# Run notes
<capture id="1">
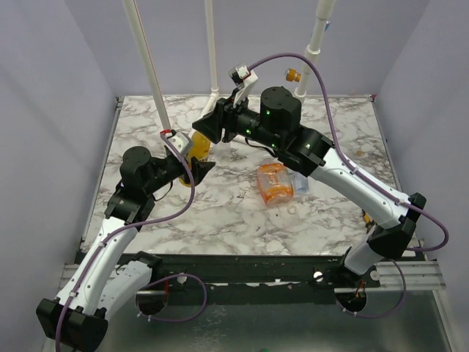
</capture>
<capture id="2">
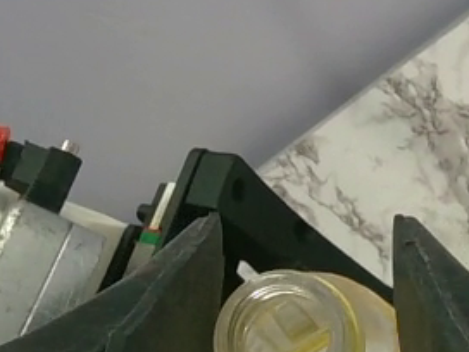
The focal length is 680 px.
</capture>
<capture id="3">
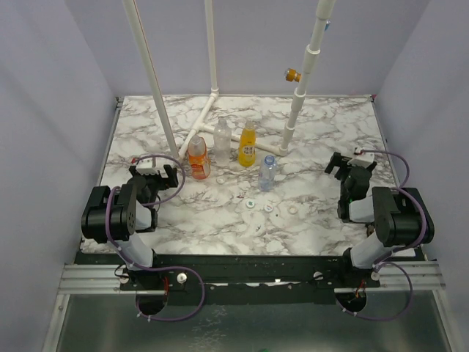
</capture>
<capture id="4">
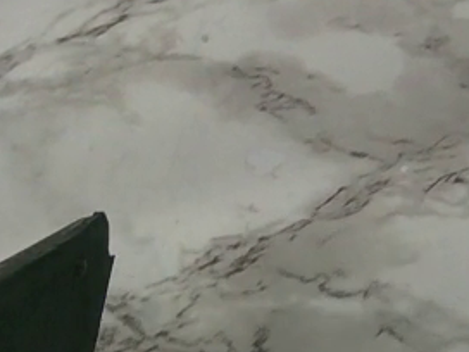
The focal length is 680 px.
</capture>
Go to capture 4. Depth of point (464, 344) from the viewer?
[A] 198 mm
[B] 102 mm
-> [A]
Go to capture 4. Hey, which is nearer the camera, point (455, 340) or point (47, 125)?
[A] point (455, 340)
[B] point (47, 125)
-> [A]
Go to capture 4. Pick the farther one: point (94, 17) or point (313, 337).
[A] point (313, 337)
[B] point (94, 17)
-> [B]
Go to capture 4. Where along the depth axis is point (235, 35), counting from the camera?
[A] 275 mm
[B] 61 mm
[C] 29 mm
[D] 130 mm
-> [A]
